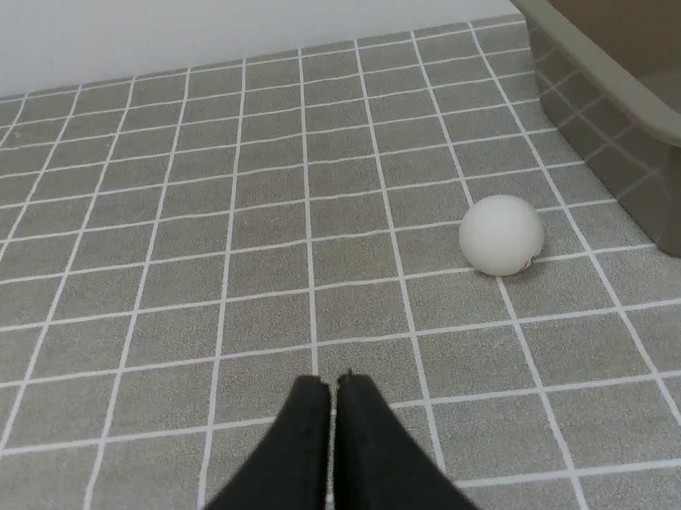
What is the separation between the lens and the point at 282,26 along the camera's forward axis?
21.46 inches

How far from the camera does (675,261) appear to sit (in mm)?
323

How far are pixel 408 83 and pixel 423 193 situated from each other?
5.46 inches

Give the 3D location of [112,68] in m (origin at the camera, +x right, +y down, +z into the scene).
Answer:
(-0.198, -0.162, 0.554)

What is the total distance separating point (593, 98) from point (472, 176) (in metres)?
0.084

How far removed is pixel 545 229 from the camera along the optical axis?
351 millimetres

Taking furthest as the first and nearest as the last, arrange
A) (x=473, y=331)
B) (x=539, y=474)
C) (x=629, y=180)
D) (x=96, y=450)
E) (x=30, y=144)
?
1. (x=30, y=144)
2. (x=629, y=180)
3. (x=473, y=331)
4. (x=96, y=450)
5. (x=539, y=474)

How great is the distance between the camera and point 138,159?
45.3 cm

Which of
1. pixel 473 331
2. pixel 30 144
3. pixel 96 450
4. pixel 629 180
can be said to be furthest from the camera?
pixel 30 144

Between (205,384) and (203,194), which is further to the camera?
(203,194)

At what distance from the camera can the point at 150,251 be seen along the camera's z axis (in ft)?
1.227

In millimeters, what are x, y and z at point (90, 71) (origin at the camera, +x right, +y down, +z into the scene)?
(-217, -160, 554)

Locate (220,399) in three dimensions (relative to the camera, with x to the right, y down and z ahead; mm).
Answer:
(-54, 66, 289)

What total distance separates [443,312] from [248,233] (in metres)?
0.129

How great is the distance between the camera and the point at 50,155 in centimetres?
47.2

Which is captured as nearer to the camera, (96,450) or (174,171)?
(96,450)

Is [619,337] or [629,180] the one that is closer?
[619,337]

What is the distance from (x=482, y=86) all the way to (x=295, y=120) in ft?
0.455

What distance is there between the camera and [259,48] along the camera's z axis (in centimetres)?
55.6

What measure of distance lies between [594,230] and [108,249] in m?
0.276

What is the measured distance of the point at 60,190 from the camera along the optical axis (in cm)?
43.4

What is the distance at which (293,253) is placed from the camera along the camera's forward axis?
359 mm

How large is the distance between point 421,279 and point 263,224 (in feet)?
0.345
